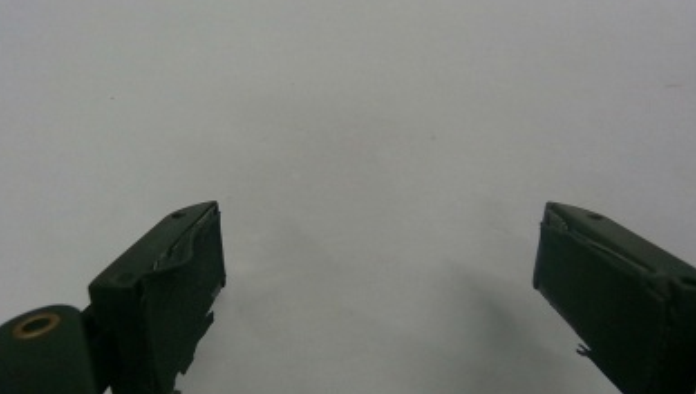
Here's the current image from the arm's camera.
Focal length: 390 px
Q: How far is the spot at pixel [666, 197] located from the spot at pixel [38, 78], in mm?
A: 228 mm.
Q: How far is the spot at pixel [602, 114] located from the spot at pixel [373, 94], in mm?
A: 92 mm.
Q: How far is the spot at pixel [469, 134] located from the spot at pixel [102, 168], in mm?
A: 125 mm.
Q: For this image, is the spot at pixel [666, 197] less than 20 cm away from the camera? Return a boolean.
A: True
